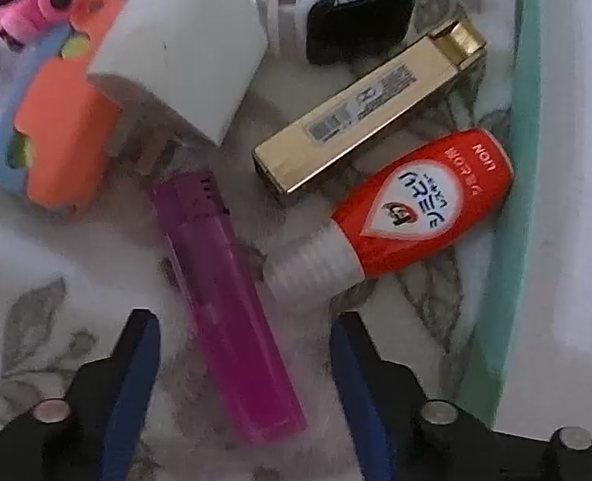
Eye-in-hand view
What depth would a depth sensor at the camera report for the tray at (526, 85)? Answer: About 131 millimeters.
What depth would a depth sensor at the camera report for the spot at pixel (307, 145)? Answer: About 124 millimeters.
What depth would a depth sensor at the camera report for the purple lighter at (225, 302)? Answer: About 128 millimeters.
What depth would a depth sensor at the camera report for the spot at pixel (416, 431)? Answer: About 79 millimeters.
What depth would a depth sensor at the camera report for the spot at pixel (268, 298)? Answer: About 138 millimeters.
